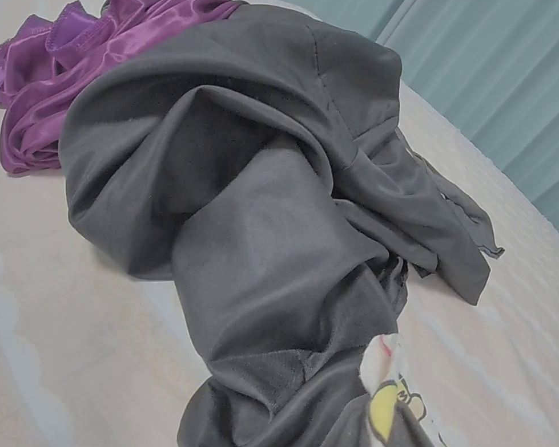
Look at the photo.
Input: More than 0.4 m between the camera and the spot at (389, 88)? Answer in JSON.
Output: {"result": false}
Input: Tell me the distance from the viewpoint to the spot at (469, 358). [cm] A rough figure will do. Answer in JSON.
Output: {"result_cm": 20}
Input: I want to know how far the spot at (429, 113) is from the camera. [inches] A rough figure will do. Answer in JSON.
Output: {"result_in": 32}
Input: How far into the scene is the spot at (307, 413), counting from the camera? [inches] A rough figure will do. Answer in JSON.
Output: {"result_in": 4}
